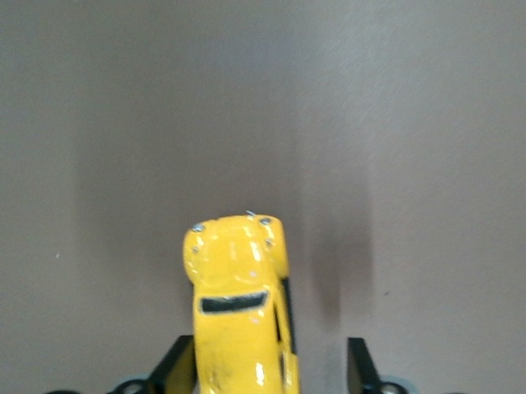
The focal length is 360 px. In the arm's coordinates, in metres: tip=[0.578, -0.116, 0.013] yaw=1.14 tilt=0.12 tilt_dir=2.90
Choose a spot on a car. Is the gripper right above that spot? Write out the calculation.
Car: at (238, 318)
Where the gripper would land: (274, 352)
Offset right in the image: about -0.010 m
Offset up in the image: about 0.025 m
Image right, in the arm's axes = (cos(yaw), sin(yaw)) = (cos(1.14), sin(1.14)) = (0.418, 0.909)
Image up, in the arm's axes = (-sin(yaw), cos(yaw)) = (-0.909, 0.418)
Move = offset right * image right + offset up * image up = -0.010 * (0.418, 0.909) + 0.025 * (-0.909, 0.418) = (-0.027, 0.001) m
Goal = tip + move = (0.578, -0.116) + (-0.027, 0.001) = (0.551, -0.115) m
Length of the move = sqrt((-0.027)^2 + 0.001^2) = 0.027 m
Lined up (within 0.02 m)? 0.027 >= 0.02, so no
